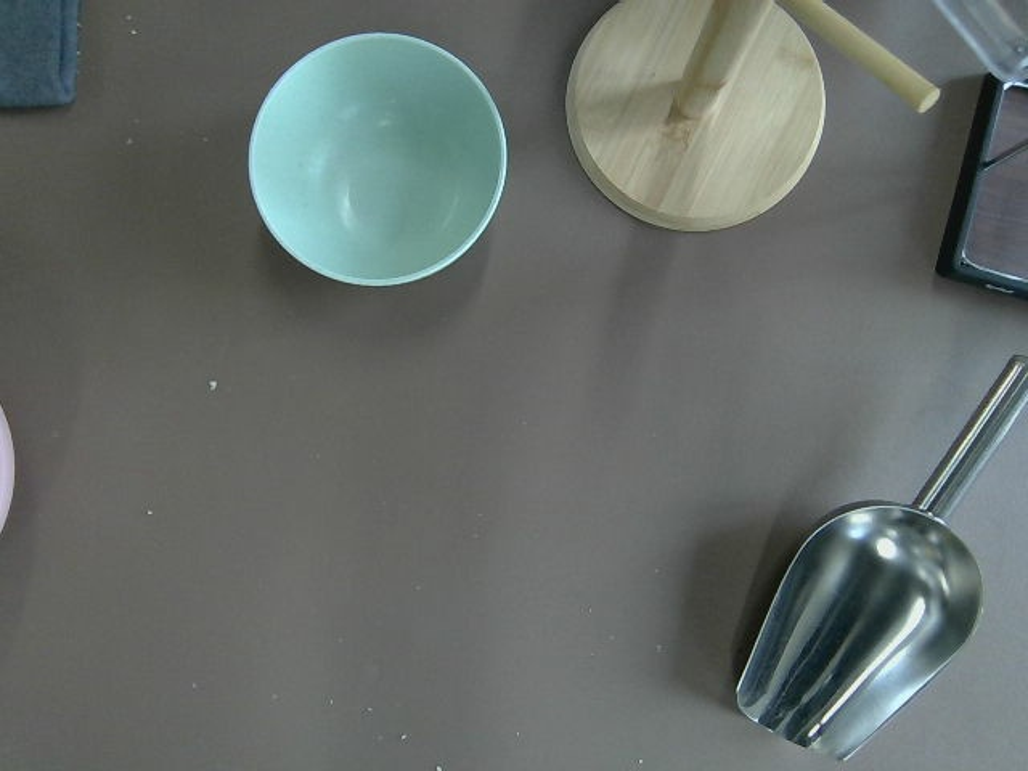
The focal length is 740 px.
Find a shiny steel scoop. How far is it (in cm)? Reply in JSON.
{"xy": [858, 635], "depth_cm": 39.9}
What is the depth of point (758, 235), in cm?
43.5
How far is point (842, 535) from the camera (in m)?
0.390
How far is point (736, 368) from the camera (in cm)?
42.9
